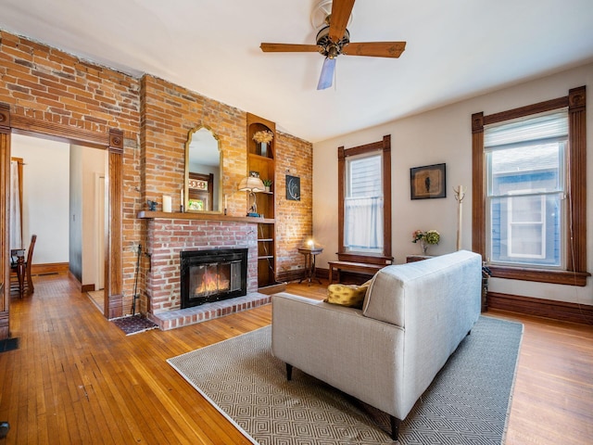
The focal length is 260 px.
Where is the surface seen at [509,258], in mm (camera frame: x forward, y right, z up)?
(3707, 2984, -501)

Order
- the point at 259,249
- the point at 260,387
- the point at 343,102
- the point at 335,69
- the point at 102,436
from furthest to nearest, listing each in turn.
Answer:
the point at 259,249, the point at 343,102, the point at 335,69, the point at 260,387, the point at 102,436

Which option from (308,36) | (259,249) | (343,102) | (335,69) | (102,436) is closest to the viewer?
(102,436)

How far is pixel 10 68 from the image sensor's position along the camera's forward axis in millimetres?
2629

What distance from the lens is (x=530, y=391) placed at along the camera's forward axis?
1.87 metres

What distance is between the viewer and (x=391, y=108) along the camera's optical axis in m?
4.23

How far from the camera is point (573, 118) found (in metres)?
3.22

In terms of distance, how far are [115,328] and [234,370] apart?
1.76 m

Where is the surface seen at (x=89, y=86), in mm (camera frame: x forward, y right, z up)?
(3076, -2411, 1581)

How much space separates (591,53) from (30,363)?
633 centimetres

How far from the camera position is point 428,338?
5.32 ft

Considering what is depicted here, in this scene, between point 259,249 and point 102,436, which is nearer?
point 102,436

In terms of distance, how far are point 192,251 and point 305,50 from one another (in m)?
2.69

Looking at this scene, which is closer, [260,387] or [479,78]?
[260,387]

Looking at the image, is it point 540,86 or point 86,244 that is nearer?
point 540,86

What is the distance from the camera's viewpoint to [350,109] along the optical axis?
429cm

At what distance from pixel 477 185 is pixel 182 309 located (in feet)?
14.6

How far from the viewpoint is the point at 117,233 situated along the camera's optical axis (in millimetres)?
3270

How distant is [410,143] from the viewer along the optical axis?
4551 millimetres

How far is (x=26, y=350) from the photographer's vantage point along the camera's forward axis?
2.39m

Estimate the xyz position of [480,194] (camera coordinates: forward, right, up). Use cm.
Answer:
(385, 268, 41)

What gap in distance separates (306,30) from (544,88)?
3.22 m

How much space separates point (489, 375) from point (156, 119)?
14.4ft
